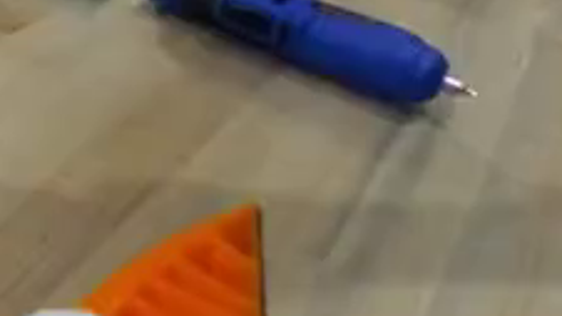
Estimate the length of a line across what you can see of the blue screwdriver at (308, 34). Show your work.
True span ≈ 4.2 cm
Opposite edges: (298, 66), (320, 3)
Span in pixels = √((320 − 298)² + (66 − 3)²) = 67 px
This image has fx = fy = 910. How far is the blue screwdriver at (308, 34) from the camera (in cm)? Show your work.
Depth = focal length × true span ÷ span in pixels = 910 × 4.2 ÷ 67 = 57.0 cm
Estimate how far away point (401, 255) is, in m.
0.47
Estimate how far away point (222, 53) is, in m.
0.58
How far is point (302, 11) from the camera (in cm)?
57.5
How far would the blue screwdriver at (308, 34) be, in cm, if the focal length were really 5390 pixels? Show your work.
Depth = focal length × true span ÷ span in pixels = 5390 × 4.2 ÷ 67 = 337.9 cm
